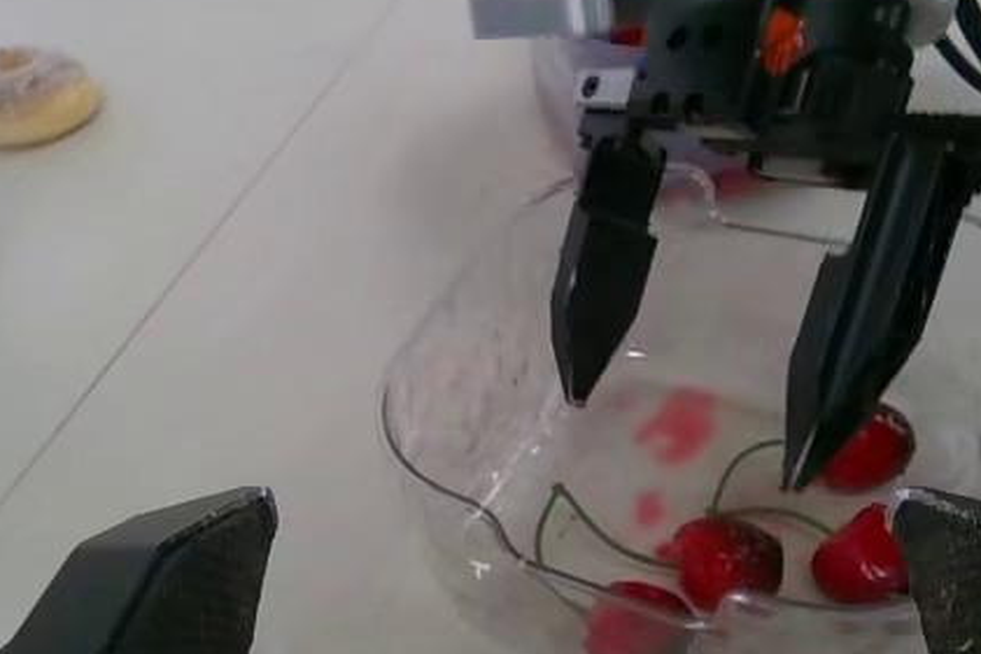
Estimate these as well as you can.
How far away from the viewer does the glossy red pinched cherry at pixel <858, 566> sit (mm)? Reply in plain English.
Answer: 239 mm from the camera.
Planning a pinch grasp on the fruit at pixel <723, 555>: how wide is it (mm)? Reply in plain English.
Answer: About 28 mm.
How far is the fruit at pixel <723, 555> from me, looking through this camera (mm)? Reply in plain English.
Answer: The fruit at pixel <723, 555> sits about 247 mm away.
